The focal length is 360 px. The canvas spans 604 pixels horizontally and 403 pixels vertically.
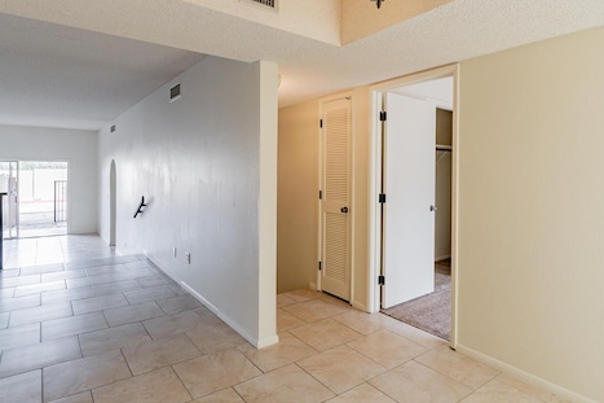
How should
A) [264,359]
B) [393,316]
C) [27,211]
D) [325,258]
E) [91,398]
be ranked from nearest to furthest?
[91,398]
[264,359]
[393,316]
[325,258]
[27,211]

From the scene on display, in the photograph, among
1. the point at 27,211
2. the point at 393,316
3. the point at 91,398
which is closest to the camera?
the point at 91,398

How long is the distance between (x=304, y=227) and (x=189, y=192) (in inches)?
55.1

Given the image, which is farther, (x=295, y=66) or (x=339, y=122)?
(x=339, y=122)

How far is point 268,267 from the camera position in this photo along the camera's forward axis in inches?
114

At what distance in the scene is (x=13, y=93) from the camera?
5.04m

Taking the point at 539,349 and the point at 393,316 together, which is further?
the point at 393,316

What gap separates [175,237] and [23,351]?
191cm

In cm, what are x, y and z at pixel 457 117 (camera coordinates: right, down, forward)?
(118, -64, 263)

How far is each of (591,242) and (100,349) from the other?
341 cm

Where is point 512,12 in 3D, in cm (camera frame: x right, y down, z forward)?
(109, -98, 174)

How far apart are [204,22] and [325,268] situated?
9.50 feet

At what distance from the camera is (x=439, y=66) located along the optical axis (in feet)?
9.01

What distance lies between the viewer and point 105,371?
258 centimetres

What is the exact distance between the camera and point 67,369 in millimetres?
2598

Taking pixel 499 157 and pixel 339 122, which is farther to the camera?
pixel 339 122

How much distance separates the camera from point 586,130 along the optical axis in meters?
2.00

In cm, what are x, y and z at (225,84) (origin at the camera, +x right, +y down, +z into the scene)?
(-68, -105, 317)

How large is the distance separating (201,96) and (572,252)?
11.0 ft

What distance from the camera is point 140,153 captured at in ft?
19.0

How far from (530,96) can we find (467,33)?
2.05 feet

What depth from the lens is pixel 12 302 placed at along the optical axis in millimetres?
3871

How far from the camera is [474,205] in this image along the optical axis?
2.60 metres
